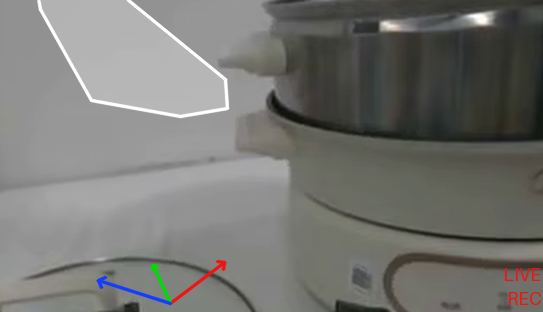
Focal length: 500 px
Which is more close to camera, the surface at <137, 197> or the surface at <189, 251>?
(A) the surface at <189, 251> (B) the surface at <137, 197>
A
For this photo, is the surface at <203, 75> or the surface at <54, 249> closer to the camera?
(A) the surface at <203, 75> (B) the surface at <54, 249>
B
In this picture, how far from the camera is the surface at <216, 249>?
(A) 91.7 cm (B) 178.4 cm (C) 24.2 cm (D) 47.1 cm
D
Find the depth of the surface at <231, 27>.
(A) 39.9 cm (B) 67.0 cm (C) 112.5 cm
B
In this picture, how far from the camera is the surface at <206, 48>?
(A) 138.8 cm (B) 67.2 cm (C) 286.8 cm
B
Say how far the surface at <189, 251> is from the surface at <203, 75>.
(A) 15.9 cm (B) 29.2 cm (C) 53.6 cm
B
